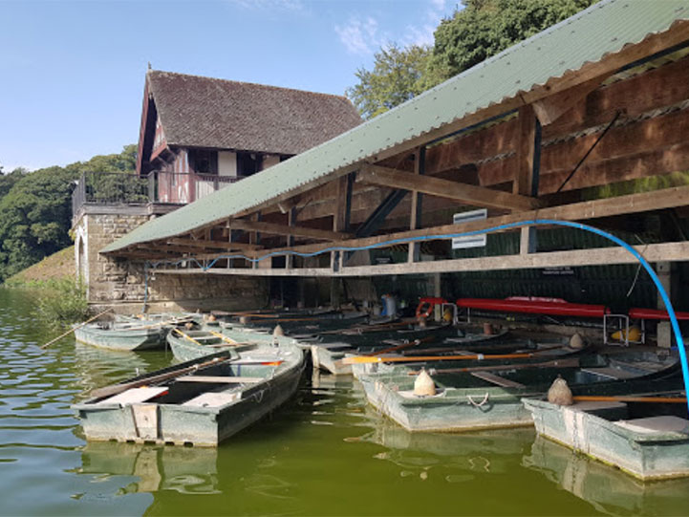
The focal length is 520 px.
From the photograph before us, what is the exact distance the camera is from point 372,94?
36.2 m

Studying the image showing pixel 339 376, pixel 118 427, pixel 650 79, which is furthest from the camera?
pixel 339 376

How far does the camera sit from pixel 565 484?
5.14 metres

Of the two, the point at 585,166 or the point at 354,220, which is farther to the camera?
the point at 354,220

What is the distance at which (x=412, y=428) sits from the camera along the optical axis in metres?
6.49

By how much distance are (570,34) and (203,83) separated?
23.4 metres

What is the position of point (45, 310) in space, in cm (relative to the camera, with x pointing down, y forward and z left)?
(193, 1935, 1119)

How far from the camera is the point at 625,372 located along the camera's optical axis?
761cm

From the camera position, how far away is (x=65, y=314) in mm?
18719

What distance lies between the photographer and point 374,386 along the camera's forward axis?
24.8 ft

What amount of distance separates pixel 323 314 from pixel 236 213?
31.0ft

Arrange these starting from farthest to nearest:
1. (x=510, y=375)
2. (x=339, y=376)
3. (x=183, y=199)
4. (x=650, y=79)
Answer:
1. (x=183, y=199)
2. (x=339, y=376)
3. (x=510, y=375)
4. (x=650, y=79)

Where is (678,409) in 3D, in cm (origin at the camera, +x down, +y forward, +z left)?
(185, 629, -409)

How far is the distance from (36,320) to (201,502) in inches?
781

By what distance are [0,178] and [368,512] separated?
7172cm

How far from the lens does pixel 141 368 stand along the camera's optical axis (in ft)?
39.6

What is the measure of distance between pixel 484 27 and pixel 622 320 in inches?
523

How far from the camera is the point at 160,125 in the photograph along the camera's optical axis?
2396 cm

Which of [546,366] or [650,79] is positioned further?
[546,366]

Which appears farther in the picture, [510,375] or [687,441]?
[510,375]

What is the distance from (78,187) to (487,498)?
74.6ft

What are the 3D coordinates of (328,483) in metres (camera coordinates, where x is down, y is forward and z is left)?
(2.33, 5.35, 0.17)

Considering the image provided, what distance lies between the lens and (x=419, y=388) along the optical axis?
6.60 meters
